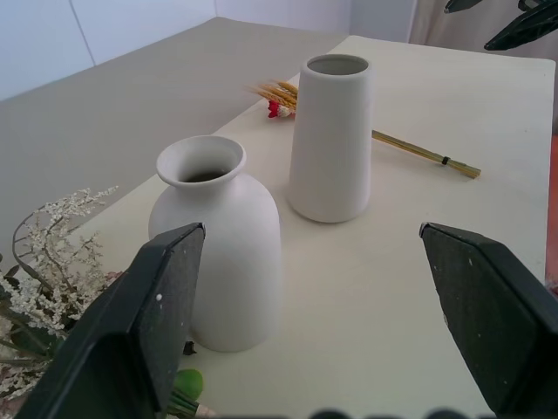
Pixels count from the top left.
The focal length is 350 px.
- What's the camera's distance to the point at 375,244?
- approx. 12.2 inches
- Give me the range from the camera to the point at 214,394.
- approx. 8.8 inches
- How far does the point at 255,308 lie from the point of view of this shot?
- approx. 8.7 inches
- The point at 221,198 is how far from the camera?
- approx. 7.1 inches
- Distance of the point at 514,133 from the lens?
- approx. 17.2 inches
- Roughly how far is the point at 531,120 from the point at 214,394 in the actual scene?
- approx. 20.2 inches
